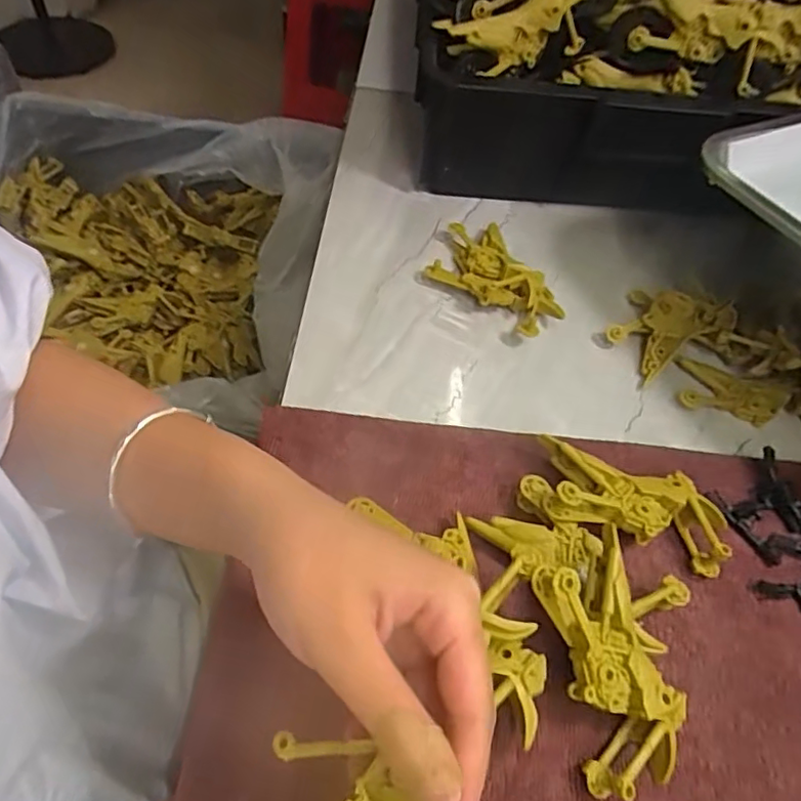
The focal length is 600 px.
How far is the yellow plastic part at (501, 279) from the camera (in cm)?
43.4
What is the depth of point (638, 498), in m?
0.302
